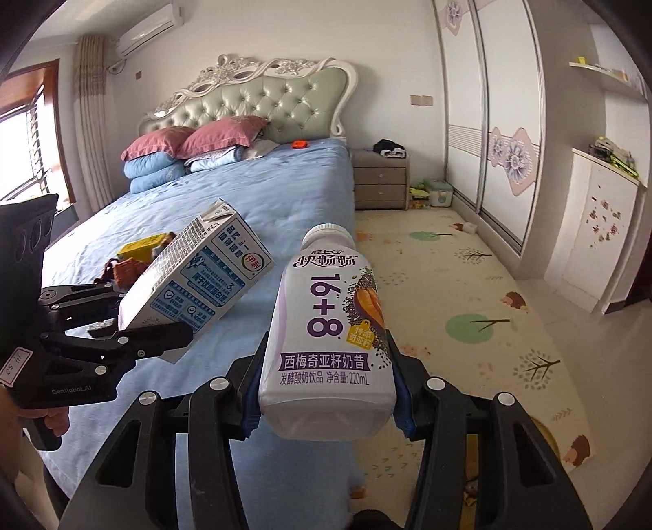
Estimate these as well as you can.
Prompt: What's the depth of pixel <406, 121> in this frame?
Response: 1.716 m.

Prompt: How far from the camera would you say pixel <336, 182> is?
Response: 0.767 m.

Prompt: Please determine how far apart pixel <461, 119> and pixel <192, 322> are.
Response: 2.045 m.

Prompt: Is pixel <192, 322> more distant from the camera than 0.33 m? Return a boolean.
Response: False

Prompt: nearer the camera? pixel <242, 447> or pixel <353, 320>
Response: Pixel <353, 320>.

